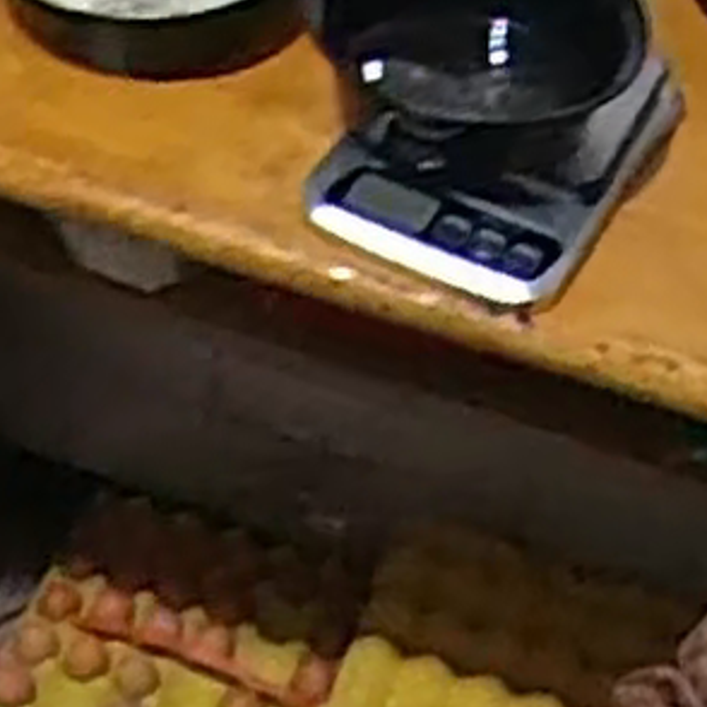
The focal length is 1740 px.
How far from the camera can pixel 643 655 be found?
157.2 centimetres

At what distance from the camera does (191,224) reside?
88.4cm

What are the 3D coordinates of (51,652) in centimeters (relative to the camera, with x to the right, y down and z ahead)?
(-28.9, 28.6, 166.8)

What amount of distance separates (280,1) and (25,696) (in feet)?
2.971

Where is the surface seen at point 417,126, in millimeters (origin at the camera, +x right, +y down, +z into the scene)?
(33, -117, 898)

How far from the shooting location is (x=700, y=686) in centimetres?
41.8

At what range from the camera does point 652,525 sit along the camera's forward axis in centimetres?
158.6

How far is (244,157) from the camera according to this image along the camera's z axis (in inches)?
36.16

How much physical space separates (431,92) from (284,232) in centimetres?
11.5

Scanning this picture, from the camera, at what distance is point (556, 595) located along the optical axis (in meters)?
1.592

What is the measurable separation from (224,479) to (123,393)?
19.1 cm

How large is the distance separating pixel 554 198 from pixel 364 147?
0.100 meters

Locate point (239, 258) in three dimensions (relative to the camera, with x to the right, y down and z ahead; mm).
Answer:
(-59, -49, 901)

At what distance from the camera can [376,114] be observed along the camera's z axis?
0.903m

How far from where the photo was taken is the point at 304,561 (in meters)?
1.708

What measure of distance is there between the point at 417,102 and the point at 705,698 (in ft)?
1.775

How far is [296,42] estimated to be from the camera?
0.960m
